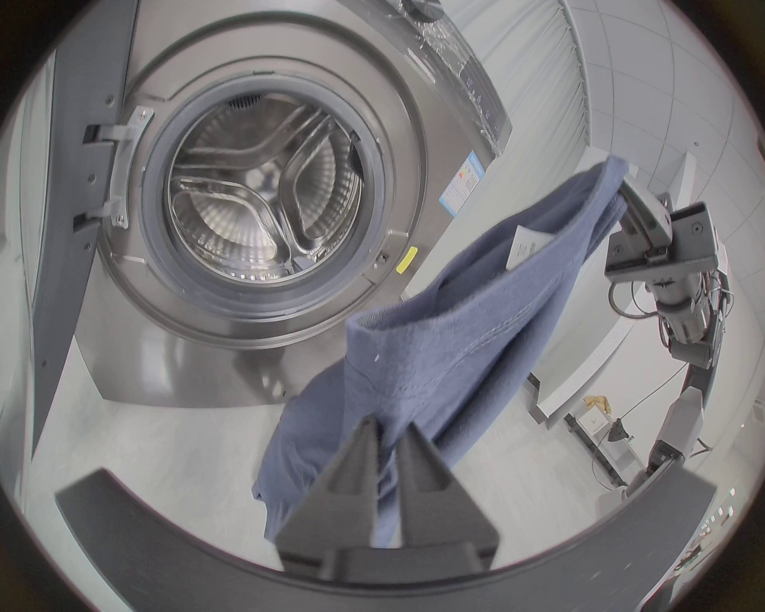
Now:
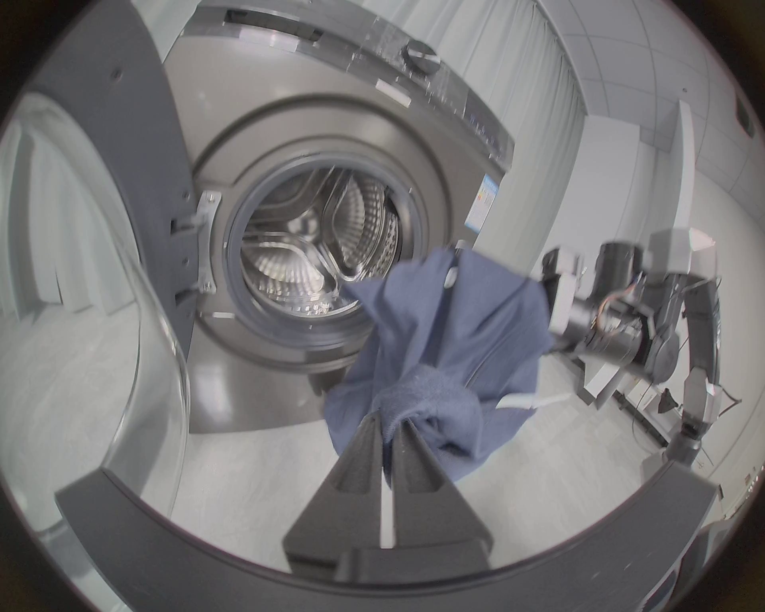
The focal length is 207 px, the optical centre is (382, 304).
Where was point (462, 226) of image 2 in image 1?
[435, 201]
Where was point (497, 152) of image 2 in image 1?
[490, 130]
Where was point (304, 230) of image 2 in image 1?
[264, 187]
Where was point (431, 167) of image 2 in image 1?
[410, 122]
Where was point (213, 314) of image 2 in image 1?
[123, 258]
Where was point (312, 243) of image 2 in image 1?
[269, 202]
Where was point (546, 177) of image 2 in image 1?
[532, 193]
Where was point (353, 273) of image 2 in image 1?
[310, 246]
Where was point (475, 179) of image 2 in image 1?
[460, 151]
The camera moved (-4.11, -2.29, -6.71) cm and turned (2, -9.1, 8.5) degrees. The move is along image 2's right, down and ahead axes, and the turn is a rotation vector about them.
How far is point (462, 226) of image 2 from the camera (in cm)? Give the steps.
Same point in image 1: (435, 201)
Lens distortion: too large to triangulate
Estimated depth ≈ 38.9 cm
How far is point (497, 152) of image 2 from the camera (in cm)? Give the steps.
Same point in image 1: (490, 130)
Lens distortion: too large to triangulate
Estimated depth ≈ 31.5 cm
